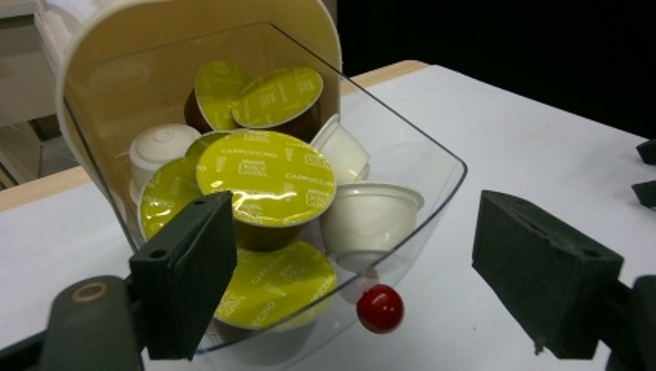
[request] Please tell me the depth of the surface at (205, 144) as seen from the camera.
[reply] 15.7 centimeters
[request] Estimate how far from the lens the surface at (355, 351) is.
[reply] 22.5 centimeters
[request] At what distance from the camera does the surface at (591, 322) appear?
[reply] 6.5 centimeters
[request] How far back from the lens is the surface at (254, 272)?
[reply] 12.4 centimeters
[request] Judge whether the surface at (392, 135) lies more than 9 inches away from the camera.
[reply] no
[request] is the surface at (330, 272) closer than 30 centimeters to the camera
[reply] yes
